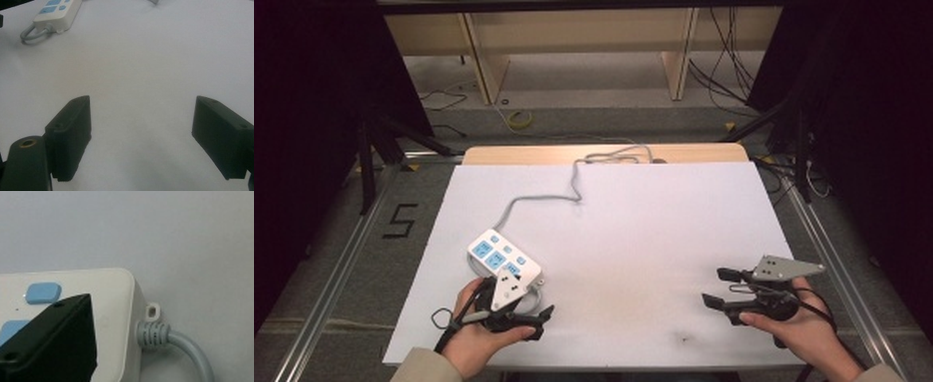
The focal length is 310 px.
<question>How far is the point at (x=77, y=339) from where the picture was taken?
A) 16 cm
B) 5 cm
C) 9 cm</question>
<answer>C</answer>
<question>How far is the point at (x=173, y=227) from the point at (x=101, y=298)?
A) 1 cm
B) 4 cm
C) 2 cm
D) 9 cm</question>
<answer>D</answer>
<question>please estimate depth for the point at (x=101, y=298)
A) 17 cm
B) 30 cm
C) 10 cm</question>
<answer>A</answer>
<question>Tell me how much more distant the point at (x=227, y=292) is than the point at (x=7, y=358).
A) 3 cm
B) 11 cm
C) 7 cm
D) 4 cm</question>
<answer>B</answer>
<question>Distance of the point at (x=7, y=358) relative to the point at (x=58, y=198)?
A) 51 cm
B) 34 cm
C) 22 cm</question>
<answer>C</answer>
